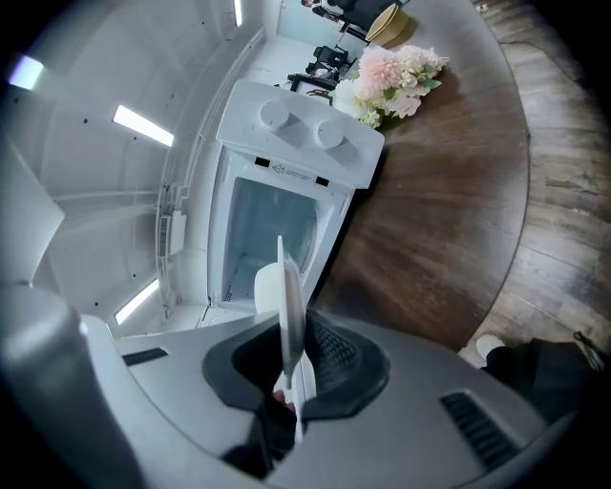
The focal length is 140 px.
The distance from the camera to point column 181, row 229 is two hundred eighty-three centimetres.
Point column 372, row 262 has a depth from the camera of twenty centimetres.
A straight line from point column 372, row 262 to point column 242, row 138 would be twenty-five centimetres long.
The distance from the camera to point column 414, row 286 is thirteen centimetres.
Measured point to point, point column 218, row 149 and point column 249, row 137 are three hundred sixty-seven centimetres apart.
